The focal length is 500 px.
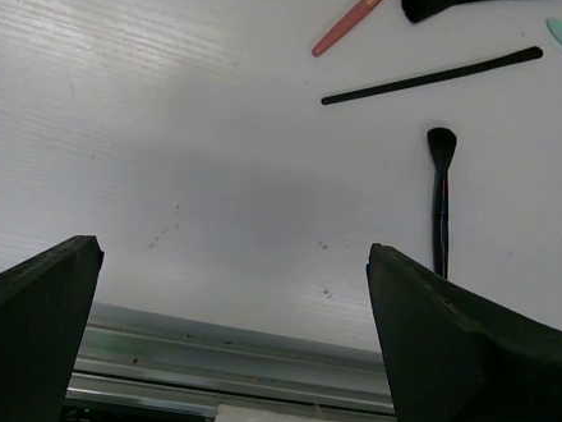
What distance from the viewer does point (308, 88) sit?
372mm

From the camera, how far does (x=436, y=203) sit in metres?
0.412

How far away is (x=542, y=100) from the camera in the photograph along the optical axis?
40.8 centimetres

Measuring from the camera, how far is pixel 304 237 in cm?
40.1

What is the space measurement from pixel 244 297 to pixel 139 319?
0.085 metres

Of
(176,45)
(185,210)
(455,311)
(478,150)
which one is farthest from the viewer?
(478,150)

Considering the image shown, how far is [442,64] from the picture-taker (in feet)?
1.266

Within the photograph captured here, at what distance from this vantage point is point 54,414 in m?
0.119

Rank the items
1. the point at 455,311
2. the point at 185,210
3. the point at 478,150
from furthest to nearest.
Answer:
the point at 478,150, the point at 185,210, the point at 455,311

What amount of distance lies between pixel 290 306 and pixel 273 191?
0.320 ft

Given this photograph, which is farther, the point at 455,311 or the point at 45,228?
the point at 45,228

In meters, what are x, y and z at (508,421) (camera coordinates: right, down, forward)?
(0.031, 0.029, 0.072)

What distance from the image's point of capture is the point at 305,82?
0.370 m

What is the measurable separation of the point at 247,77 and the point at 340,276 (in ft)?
0.576

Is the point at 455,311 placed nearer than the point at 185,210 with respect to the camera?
Yes

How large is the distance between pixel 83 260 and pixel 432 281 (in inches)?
3.59

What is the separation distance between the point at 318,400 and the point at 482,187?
0.232m

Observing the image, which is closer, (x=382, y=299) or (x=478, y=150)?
(x=382, y=299)

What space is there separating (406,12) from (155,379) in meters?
0.353

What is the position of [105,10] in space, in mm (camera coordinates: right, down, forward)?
(-121, -137, 333)

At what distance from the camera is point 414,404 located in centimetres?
11.0

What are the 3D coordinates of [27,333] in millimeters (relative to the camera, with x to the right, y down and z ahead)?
(-53, 26, 102)

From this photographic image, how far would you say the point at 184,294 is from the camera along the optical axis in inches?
15.55
